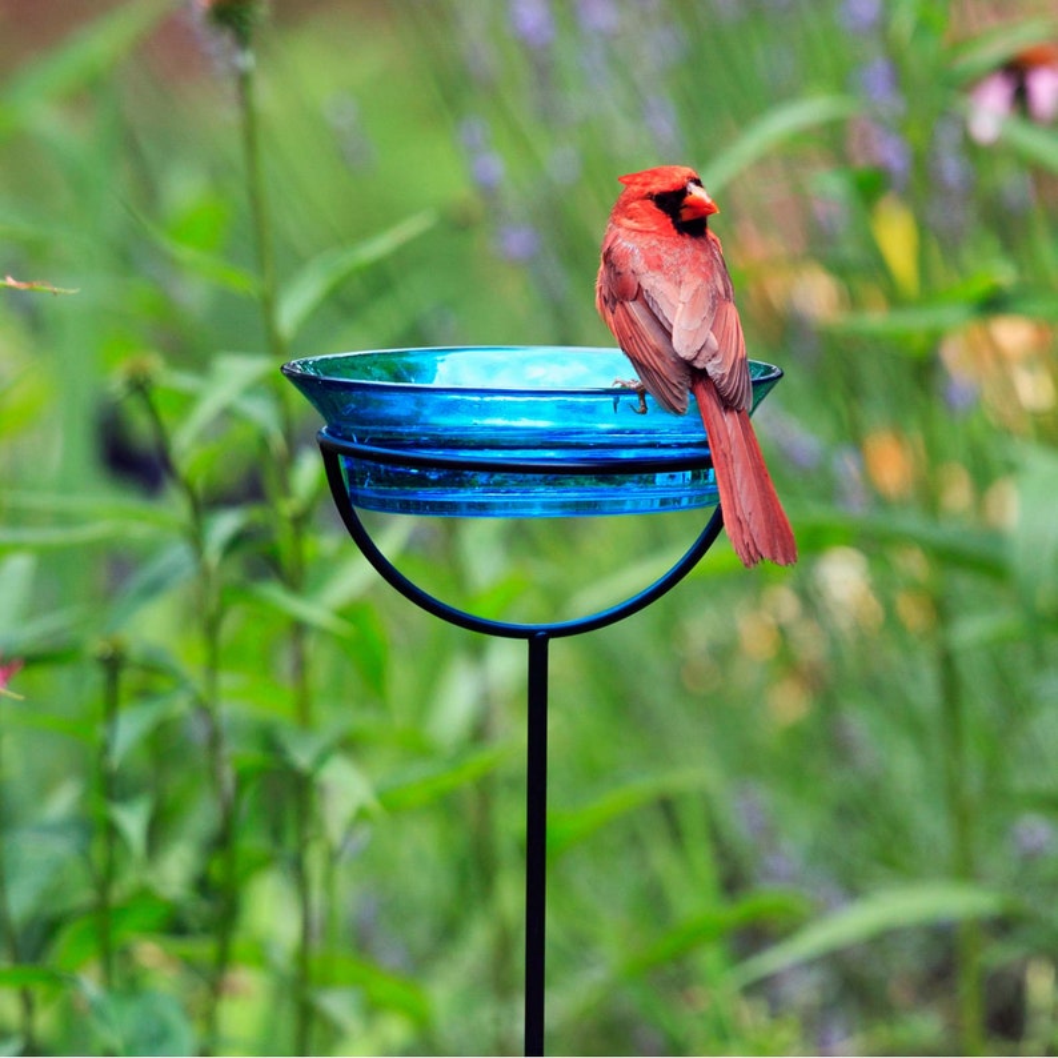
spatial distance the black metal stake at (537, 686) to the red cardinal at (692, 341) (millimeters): 181
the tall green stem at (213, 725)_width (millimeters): 6
